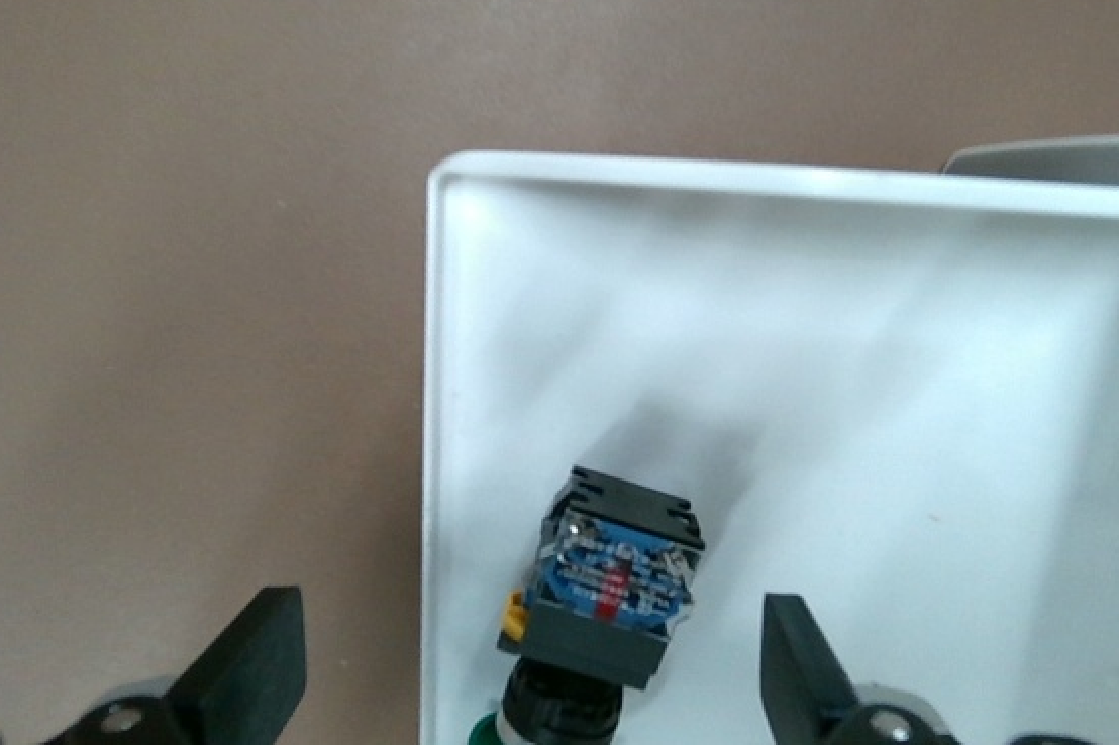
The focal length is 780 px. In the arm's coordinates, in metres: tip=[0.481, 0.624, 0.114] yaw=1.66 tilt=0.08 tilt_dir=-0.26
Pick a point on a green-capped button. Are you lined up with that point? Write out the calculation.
Green-capped button: pixel (598, 639)
Spot straight below the gripper: (545, 570)
Gap right in the picture ~ 0.012 m
Gap up in the picture ~ -0.015 m
Picture right, in the arm's axes = (cos(yaw), sin(yaw)) = (cos(1.66), sin(1.66)) = (-0.089, 0.996)
Picture up, in the arm's axes = (-sin(yaw), cos(yaw)) = (-0.996, -0.089)
Move = gap right * picture right + gap up * picture up = 0.012 * (-0.089, 0.996) + (-0.015) * (-0.996, -0.089) = (0.014, 0.013) m
New position = tip + move = (0.481, 0.624) + (0.014, 0.013) = (0.495, 0.637) m
Distance to move = sqrt(0.014**2 + 0.013**2) = 0.019 m
Lined up (within 0.02 m)? 0.019 < 0.02, so yes
